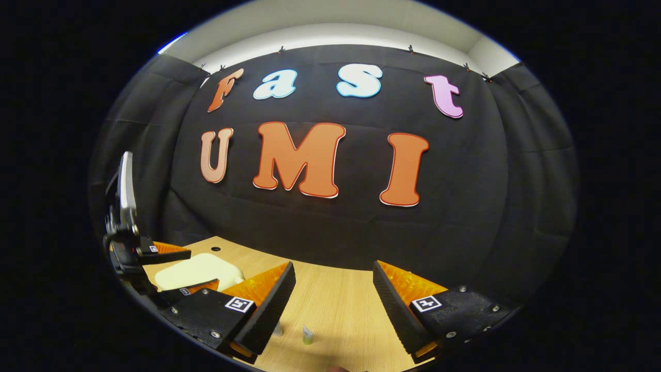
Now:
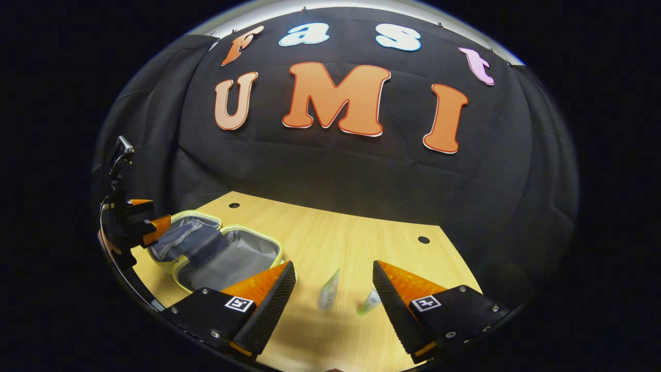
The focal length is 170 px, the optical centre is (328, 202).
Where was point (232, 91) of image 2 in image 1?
[214, 143]
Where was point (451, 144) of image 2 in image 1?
[410, 197]
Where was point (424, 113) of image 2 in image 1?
[380, 168]
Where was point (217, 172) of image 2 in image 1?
[203, 217]
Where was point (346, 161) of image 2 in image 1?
[307, 219]
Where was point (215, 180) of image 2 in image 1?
[201, 224]
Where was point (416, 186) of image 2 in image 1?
[377, 241]
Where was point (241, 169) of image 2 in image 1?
[222, 219]
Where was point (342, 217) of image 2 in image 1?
[309, 269]
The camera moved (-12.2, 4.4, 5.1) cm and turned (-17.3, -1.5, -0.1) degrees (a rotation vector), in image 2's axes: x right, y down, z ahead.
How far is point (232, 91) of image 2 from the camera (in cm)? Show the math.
Same point in image 1: (214, 143)
Lens distortion: too large to triangulate
Estimated depth ~ 50.0 cm
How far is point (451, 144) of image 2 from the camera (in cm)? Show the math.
Same point in image 1: (410, 197)
Lens distortion: too large to triangulate
Estimated depth ~ 43.8 cm
